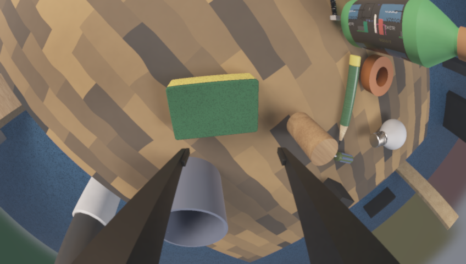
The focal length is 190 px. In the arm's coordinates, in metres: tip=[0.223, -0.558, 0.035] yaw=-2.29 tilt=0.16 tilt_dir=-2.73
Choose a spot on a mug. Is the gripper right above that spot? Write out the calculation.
Mug: pixel (200, 197)
Where the gripper would land: (223, 110)
Gap right in the picture ~ -0.032 m
Gap up in the picture ~ -0.082 m
Picture right, in the arm's axes = (cos(yaw), sin(yaw)) = (cos(-2.29), sin(-2.29)) = (-0.659, -0.752)
Picture up, in the arm's axes = (-sin(yaw), cos(yaw)) = (0.752, -0.659)
Move = gap right * picture right + gap up * picture up = -0.032 * (-0.659, -0.752) + (-0.082) * (0.752, -0.659) = (-0.041, 0.078) m
Target = tip + move = (0.223, -0.558) + (-0.041, 0.078) = (0.182, -0.480) m
Distance to move = sqrt((-0.041)**2 + 0.078**2) = 0.088 m
Lined up (within 0.02 m)? 0.088 >= 0.02, so no
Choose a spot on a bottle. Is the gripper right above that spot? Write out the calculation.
Bottle: pixel (402, 31)
Where the gripper would land: (223, 110)
Gap right in the picture ~ 0.157 m
Gap up in the picture ~ 0.102 m
Picture right, in the arm's axes = (cos(yaw), sin(yaw)) = (cos(-2.29), sin(-2.29)) = (-0.659, -0.752)
Picture up, in the arm's axes = (-sin(yaw), cos(yaw)) = (0.752, -0.659)
Move = gap right * picture right + gap up * picture up = 0.157 * (-0.659, -0.752) + 0.102 * (0.752, -0.659) = (-0.027, -0.185) m
Target = tip + move = (0.223, -0.558) + (-0.027, -0.185) = (0.196, -0.743) m
Distance to move = sqrt((-0.027)**2 + (-0.185)**2) = 0.187 m
Lined up (within 0.02 m)? 0.187 >= 0.02, so no
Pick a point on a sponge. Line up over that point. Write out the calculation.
Sponge: pixel (213, 105)
Where the gripper would land: (223, 110)
Gap right in the picture ~ -0.009 m
Gap up in the picture ~ 0.006 m
Picture right, in the arm's axes = (cos(yaw), sin(yaw)) = (cos(-2.29), sin(-2.29)) = (-0.659, -0.752)
Picture up, in the arm's axes = (-sin(yaw), cos(yaw)) = (0.752, -0.659)
Move = gap right * picture right + gap up * picture up = -0.009 * (-0.659, -0.752) + 0.006 * (0.752, -0.659) = (0.010, 0.003) m
Target = tip + move = (0.223, -0.558) + (0.010, 0.003) = (0.233, -0.555) m
Distance to move = sqrt(0.010**2 + 0.003**2) = 0.010 m
Lined up to begin with (within 0.02 m)? 0.010 < 0.02, so yes
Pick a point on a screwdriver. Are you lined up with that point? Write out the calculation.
Screwdriver: pixel (343, 157)
Where the gripper would land: (223, 110)
Gap right in the picture ~ 0.202 m
Gap up in the picture ~ -0.101 m
Picture right, in the arm's axes = (cos(yaw), sin(yaw)) = (cos(-2.29), sin(-2.29)) = (-0.659, -0.752)
Picture up, in the arm's axes = (-sin(yaw), cos(yaw)) = (0.752, -0.659)
Move = gap right * picture right + gap up * picture up = 0.202 * (-0.659, -0.752) + (-0.101) * (0.752, -0.659) = (-0.209, -0.085) m
Target = tip + move = (0.223, -0.558) + (-0.209, -0.085) = (0.014, -0.643) m
Distance to move = sqrt((-0.209)**2 + (-0.085)**2) = 0.226 m
Lined up (within 0.02 m)? 0.226 >= 0.02, so no
